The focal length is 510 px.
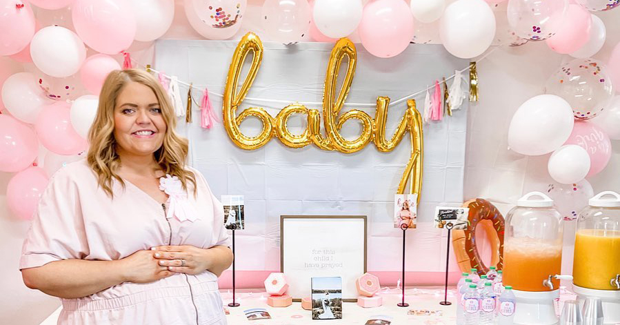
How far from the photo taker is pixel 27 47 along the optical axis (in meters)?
2.45

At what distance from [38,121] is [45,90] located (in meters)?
0.16

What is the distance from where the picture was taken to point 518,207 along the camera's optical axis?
2307mm

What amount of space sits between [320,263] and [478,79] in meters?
1.34

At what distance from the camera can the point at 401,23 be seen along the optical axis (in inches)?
97.2

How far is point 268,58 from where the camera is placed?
8.91 ft

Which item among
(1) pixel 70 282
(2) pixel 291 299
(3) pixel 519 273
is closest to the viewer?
(1) pixel 70 282

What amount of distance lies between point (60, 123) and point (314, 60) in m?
1.29

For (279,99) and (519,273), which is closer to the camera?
(519,273)

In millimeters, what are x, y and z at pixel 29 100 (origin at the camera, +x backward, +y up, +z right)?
(-2430, 294, -1327)

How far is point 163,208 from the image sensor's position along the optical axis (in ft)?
5.65

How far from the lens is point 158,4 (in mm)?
2494

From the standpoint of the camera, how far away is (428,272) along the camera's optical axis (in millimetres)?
2881

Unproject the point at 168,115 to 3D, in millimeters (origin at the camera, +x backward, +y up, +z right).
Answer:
(-1791, 163, -493)

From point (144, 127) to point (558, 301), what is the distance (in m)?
2.16

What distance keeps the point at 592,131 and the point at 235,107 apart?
1863mm

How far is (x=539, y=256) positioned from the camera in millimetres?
2186

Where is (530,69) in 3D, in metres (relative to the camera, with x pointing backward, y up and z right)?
(-2.90, 0.53, 1.24)

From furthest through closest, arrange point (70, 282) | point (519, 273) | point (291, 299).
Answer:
point (291, 299), point (519, 273), point (70, 282)

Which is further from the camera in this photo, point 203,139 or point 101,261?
point 203,139

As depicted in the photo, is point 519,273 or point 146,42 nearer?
point 519,273

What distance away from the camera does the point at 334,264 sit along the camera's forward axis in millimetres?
2688

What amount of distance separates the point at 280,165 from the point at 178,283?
1.16 meters
